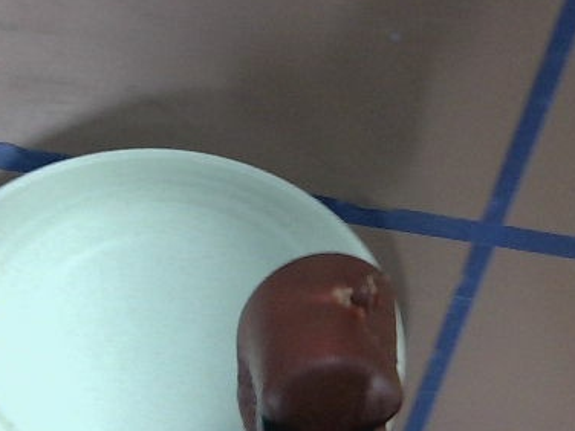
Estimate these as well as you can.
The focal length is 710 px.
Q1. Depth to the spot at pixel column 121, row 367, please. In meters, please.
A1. roughly 0.304 m

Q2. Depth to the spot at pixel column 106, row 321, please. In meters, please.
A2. roughly 0.294 m

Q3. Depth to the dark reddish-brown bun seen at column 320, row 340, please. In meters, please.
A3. roughly 0.138 m

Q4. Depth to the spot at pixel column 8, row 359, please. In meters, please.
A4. roughly 0.294 m

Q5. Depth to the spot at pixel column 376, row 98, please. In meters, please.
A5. roughly 0.270 m

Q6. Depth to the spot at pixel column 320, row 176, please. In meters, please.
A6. roughly 0.281 m

